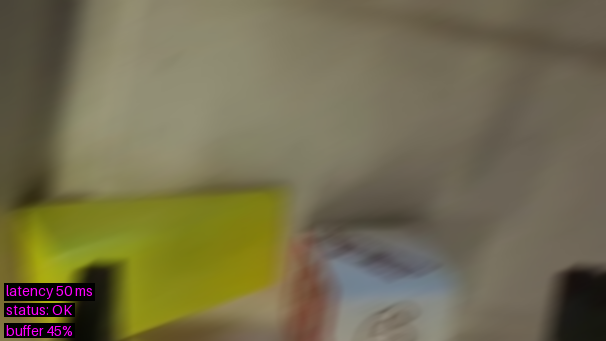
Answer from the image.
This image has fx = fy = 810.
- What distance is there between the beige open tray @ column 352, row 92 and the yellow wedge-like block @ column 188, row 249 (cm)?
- The distance is about 5.5 centimetres.
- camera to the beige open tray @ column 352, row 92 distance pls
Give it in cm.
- Maybe 19.8 centimetres.
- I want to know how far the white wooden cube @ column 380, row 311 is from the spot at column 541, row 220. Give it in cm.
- I get 6.6 centimetres.
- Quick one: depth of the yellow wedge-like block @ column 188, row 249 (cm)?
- About 18.8 centimetres from the camera.
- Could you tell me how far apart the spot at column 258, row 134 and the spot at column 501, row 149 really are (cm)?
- Somewhere around 6.4 centimetres.
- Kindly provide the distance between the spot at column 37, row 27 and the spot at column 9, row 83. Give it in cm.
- Close to 1.4 centimetres.
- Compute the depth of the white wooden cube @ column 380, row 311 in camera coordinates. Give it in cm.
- Roughly 18.6 centimetres.
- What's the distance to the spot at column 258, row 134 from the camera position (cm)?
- Roughly 19.6 centimetres.
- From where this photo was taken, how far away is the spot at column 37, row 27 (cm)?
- Close to 16.6 centimetres.
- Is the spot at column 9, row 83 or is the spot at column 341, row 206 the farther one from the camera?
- My answer is the spot at column 341, row 206.
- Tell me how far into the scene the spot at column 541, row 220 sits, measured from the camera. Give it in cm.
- About 23.0 centimetres.
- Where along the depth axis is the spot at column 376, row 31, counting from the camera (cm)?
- 19.3 centimetres or so.
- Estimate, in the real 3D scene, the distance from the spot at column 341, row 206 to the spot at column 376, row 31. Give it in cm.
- Around 4.6 centimetres, point to point.
